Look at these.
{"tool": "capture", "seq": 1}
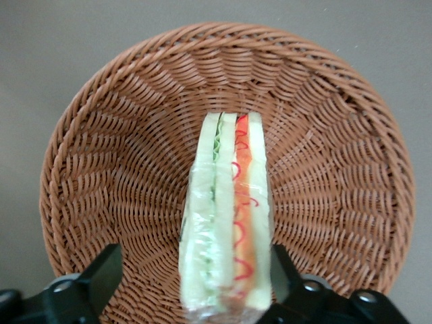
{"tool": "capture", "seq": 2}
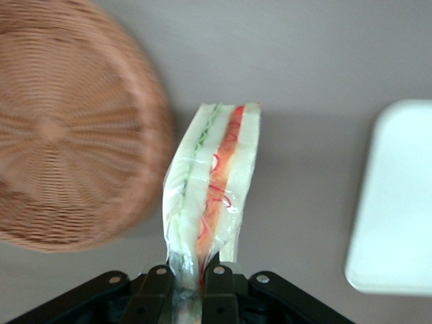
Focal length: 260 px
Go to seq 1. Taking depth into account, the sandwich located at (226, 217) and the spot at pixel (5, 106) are 246 millimetres apart.
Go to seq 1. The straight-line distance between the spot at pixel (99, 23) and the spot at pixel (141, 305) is 265 millimetres.
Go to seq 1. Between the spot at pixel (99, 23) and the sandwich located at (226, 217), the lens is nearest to the sandwich located at (226, 217).
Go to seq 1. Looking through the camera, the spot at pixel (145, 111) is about 230 millimetres away.
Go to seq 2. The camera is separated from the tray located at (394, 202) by 339 millimetres.
